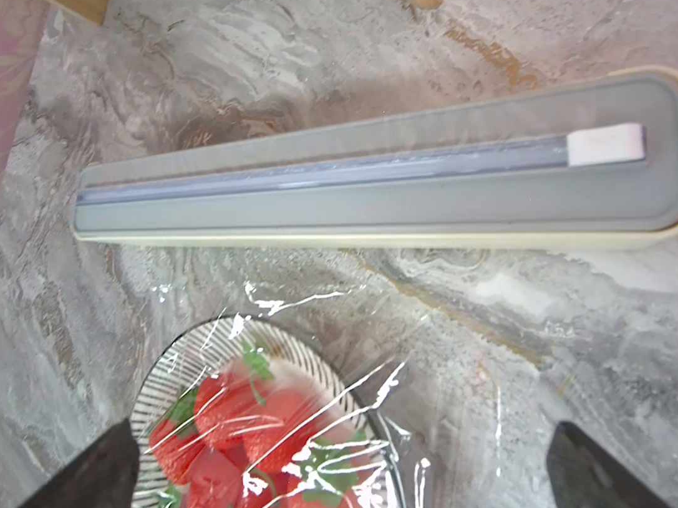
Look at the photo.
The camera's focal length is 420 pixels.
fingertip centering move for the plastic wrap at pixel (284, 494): 27 millimetres to the left, 118 millimetres down
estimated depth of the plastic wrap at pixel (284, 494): 203 millimetres
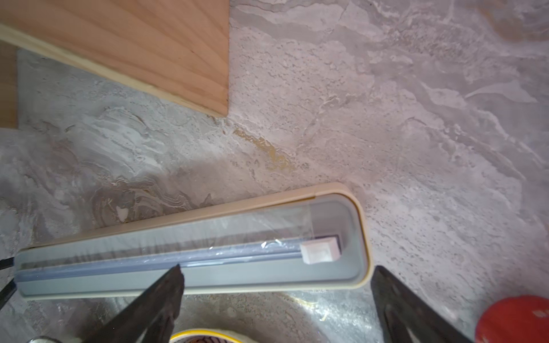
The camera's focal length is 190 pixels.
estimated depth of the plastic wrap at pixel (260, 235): 124 millimetres
